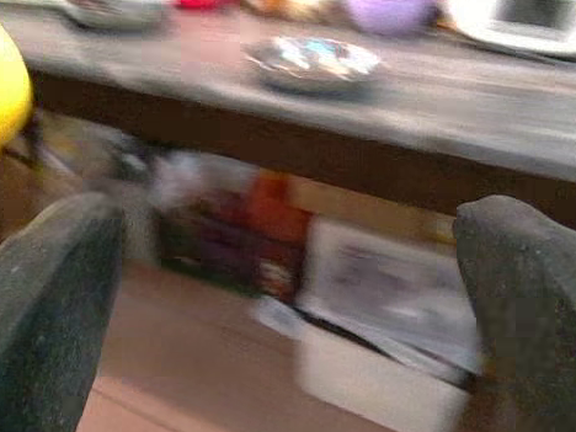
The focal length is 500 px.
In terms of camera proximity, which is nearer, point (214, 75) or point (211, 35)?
point (214, 75)

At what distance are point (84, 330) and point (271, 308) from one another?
4.017 ft

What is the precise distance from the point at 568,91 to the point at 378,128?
0.258 metres

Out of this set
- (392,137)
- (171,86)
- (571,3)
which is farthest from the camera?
(571,3)

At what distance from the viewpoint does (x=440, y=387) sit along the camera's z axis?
88.7 centimetres

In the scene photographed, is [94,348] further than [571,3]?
No

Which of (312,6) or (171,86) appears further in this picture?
(312,6)

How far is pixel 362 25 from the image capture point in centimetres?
81.8

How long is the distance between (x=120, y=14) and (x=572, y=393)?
0.819 meters

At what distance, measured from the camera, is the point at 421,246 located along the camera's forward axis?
3.464 ft

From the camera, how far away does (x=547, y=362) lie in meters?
0.072

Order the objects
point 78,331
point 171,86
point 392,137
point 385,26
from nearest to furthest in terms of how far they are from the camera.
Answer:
1. point 78,331
2. point 392,137
3. point 171,86
4. point 385,26

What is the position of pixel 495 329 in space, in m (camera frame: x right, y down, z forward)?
(0.035, 0.019, 0.086)

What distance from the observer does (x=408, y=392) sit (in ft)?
3.048

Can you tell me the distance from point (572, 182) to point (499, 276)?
39.5cm

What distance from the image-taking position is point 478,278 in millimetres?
92

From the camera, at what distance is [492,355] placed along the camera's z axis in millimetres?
88

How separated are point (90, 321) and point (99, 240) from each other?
1.4 centimetres

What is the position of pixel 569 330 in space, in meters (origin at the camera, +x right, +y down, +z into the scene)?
(0.037, 0.015, 0.067)

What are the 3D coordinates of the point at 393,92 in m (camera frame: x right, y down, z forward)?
(0.115, -0.137, 0.548)

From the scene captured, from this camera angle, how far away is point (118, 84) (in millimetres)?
578

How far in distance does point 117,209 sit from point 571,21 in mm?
794

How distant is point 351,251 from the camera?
1064 mm
